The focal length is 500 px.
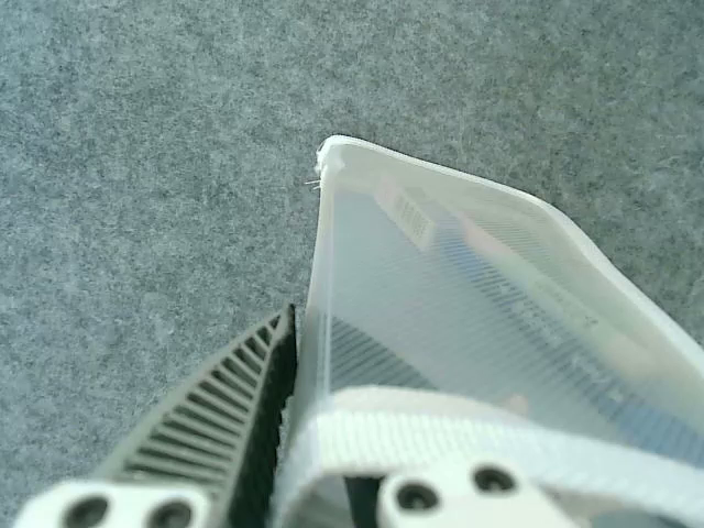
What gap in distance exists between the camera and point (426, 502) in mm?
71

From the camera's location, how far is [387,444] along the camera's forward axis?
0.082 meters

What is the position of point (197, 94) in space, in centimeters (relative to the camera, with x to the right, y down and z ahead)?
(-7.8, -8.6, 25.0)

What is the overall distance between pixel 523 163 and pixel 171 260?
0.191 metres

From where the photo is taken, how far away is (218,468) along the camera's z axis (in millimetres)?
80

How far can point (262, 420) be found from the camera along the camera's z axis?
0.095 metres

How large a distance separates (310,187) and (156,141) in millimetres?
79

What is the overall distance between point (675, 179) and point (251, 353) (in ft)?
0.884

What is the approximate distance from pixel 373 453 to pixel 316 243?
0.178 meters

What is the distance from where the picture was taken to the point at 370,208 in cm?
24.4

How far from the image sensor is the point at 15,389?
9.57 inches

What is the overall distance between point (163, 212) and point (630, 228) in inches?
9.79

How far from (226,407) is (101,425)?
19.1 cm

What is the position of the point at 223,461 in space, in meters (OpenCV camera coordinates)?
(-0.021, 0.032, 0.081)

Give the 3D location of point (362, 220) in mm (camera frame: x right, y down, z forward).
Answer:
(5, -21, 233)

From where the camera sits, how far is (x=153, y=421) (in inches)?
3.47

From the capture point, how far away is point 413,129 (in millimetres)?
261

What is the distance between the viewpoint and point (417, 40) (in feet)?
0.858
